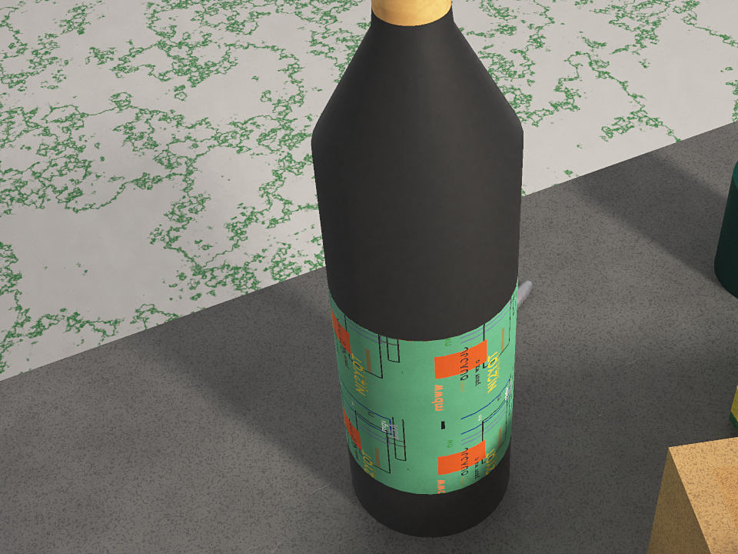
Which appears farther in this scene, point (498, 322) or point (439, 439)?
point (439, 439)

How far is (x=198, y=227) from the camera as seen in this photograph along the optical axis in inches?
76.63

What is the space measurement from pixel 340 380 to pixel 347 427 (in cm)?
3.3

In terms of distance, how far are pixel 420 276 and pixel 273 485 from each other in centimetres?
21.6

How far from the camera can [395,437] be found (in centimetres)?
55.0

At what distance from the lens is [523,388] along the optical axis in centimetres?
67.5

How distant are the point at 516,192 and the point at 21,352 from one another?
1.433m

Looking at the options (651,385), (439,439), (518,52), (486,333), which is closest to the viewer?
(486,333)

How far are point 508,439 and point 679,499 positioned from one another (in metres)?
0.121

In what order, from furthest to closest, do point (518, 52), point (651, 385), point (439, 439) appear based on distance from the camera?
point (518, 52), point (651, 385), point (439, 439)

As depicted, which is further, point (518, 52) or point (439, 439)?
point (518, 52)

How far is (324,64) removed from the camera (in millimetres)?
2269

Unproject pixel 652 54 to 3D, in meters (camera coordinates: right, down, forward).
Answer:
(0.550, -0.432, 2.225)

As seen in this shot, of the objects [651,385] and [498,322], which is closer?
[498,322]

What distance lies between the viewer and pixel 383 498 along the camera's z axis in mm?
595

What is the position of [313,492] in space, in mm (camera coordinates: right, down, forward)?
(-31, 119, 631)

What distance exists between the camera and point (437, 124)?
435mm

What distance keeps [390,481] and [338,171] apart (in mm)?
193

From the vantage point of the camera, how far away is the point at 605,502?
61.5cm

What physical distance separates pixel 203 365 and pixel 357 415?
17.3 centimetres

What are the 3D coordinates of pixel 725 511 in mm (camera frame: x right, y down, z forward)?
(146, 96, 468)

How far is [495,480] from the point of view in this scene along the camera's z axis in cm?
59.7

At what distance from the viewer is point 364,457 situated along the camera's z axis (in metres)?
0.582
